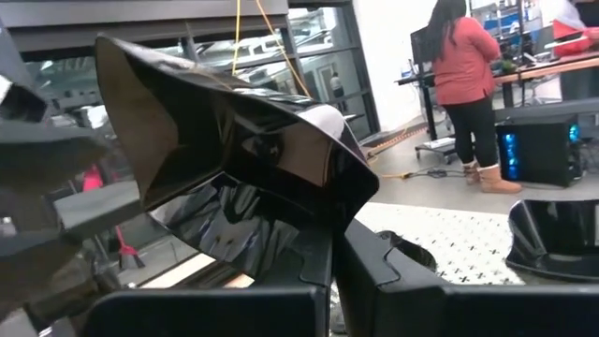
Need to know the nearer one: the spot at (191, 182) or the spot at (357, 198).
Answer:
the spot at (357, 198)
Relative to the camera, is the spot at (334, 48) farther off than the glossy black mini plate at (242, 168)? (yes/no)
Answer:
yes
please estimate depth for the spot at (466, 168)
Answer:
2.57 meters
